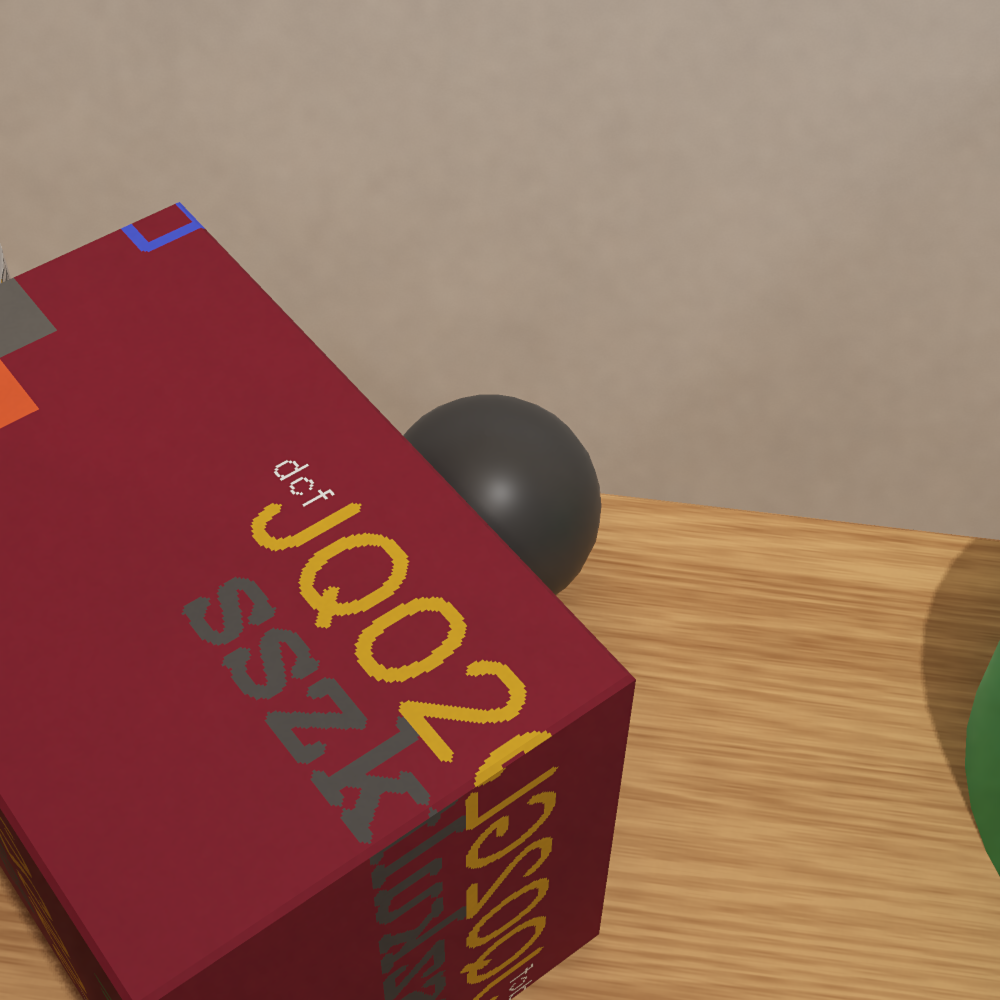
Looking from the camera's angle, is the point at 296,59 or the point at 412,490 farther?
the point at 296,59

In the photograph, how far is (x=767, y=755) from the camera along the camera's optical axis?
284 mm

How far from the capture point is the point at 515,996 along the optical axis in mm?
256

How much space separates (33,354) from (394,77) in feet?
1.53

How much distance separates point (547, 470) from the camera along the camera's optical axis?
0.904 feet

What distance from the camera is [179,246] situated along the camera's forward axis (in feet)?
0.82

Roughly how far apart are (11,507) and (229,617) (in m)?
0.04

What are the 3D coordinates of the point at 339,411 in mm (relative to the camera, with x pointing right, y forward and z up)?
(-22, 229, 12)

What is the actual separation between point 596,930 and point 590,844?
3.4cm

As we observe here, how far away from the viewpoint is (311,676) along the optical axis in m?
0.20

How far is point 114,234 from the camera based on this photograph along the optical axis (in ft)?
0.82

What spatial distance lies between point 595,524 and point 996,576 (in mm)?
81

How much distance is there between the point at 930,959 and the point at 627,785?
56 mm

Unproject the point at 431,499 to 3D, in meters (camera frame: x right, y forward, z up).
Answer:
(-0.009, 0.219, 0.000)

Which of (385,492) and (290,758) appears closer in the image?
(290,758)

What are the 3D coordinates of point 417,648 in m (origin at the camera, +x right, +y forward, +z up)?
(-0.010, 0.204, -0.019)

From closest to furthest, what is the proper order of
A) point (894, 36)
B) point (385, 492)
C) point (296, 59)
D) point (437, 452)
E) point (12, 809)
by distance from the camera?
1. point (12, 809)
2. point (385, 492)
3. point (437, 452)
4. point (894, 36)
5. point (296, 59)

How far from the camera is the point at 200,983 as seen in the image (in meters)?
0.18

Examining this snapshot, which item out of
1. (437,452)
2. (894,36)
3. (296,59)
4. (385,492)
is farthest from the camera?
(296,59)

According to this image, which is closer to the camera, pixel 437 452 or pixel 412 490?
pixel 412 490

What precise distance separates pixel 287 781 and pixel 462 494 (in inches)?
3.51

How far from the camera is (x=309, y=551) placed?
0.700ft

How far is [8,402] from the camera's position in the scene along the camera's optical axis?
229 mm
